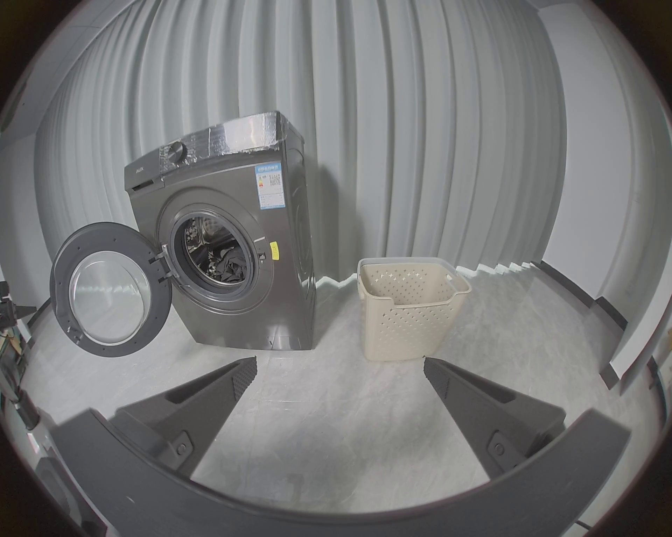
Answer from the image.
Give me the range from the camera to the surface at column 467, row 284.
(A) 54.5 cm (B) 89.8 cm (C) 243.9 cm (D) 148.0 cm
A
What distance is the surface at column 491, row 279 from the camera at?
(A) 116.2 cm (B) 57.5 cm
A
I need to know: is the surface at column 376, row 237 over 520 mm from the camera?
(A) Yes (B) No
A
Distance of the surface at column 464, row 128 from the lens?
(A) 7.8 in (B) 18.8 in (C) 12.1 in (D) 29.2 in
D
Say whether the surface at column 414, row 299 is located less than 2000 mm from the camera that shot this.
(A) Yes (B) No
A
